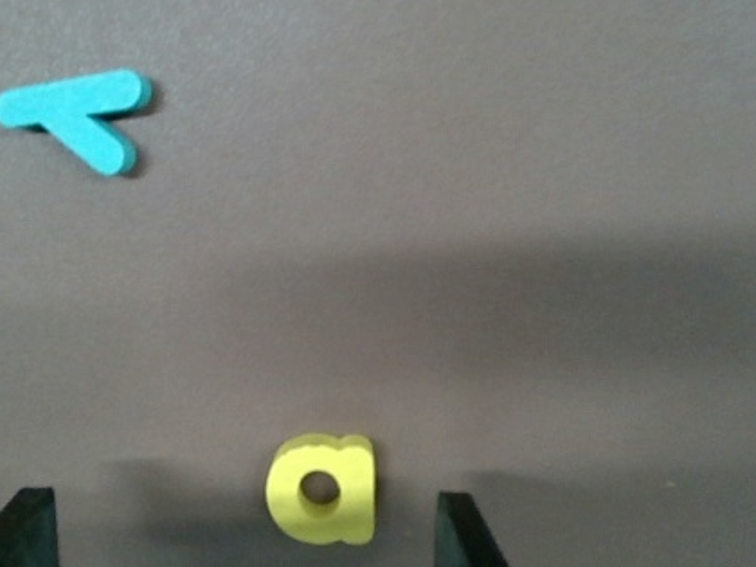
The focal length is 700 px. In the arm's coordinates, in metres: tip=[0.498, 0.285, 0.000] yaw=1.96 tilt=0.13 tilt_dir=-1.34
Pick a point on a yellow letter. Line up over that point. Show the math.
Yellow letter: at (342, 519)
Spot straight below the gripper: (257, 501)
Gap right in the picture: about 0.022 m
Gap up in the picture: about 0.000 m
Picture right, in the arm's axes = (cos(yaw), sin(yaw)) = (cos(1.96), sin(1.96)) = (-0.379, 0.925)
Picture up, in the arm's axes = (-sin(yaw), cos(yaw)) = (-0.925, -0.379)
Move = gap right * picture right + gap up * picture up = 0.022 * (-0.379, 0.925) + 0.000 * (-0.925, -0.379) = (-0.008, 0.020) m
Target = tip + move = (0.498, 0.285) + (-0.008, 0.020) = (0.490, 0.305) m
Distance to move = sqrt((-0.008)^2 + 0.020^2) = 0.022 m
Lined up before the move (within 0.02 m)? 0.022 >= 0.02, so no
